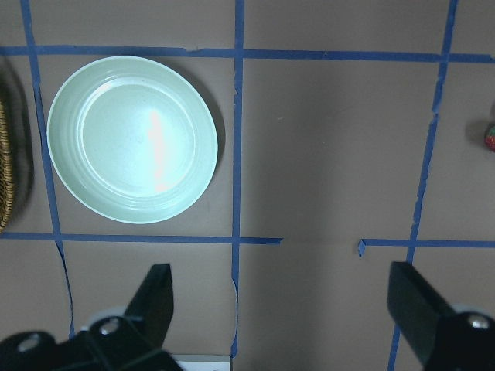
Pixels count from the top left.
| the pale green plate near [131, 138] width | 7.8 in |
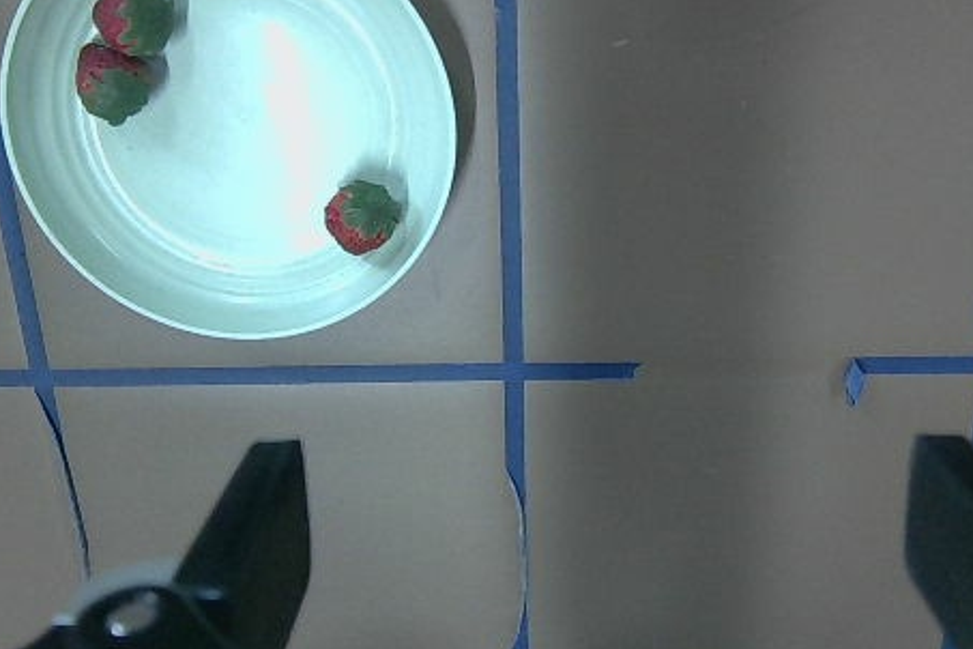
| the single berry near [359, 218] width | 1.2 in |
